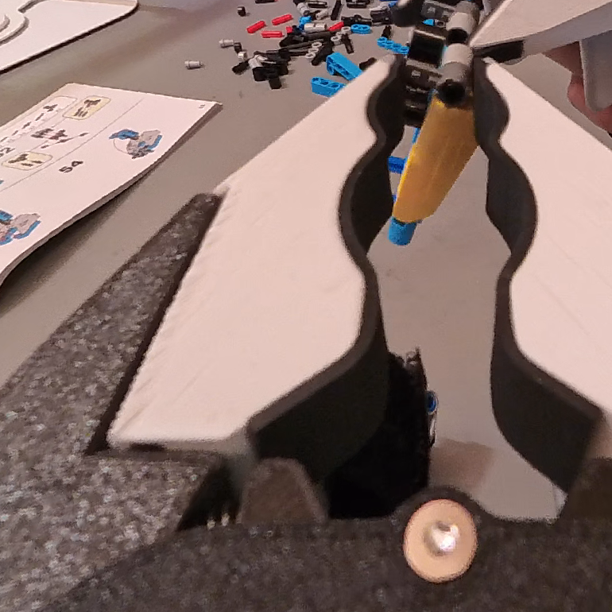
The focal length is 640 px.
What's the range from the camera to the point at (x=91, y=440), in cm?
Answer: 7.5 centimetres or so.
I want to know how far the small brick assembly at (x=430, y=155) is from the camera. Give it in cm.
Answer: Its depth is about 14.3 centimetres.
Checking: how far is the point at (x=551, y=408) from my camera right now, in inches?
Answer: Depth: 2.8 inches.
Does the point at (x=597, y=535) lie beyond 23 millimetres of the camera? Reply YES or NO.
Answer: YES
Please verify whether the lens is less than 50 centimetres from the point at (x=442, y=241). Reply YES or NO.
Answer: YES
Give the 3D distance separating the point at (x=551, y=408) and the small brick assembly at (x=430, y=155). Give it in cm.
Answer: 8.5 centimetres
